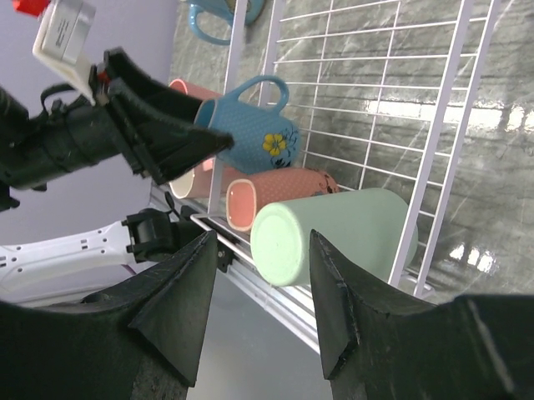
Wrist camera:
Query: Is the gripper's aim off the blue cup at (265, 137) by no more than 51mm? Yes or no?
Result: No
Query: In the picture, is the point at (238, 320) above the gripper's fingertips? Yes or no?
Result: No.
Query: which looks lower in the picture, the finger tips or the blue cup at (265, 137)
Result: The finger tips.
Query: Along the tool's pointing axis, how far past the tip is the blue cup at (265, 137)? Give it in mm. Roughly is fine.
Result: Approx. 196mm.
